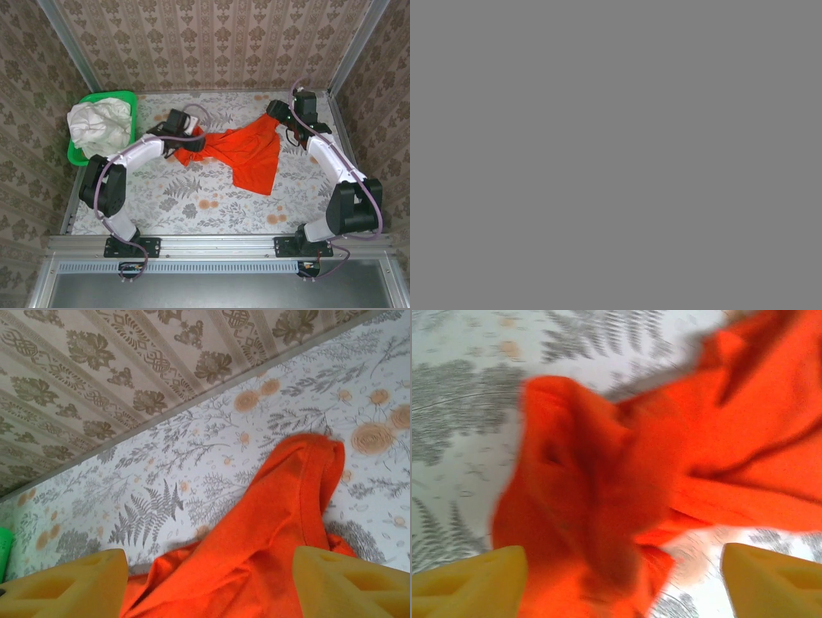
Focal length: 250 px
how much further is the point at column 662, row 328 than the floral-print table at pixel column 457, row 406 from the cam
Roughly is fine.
About 31 millimeters

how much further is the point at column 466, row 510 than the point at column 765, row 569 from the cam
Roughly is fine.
About 113 millimeters

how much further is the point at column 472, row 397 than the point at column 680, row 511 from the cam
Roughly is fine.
About 29 millimeters

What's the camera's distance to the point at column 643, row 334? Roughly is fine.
About 224 millimeters

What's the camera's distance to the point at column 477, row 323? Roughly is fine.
About 212 millimeters

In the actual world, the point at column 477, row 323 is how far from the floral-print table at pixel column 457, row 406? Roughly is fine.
About 76 millimeters

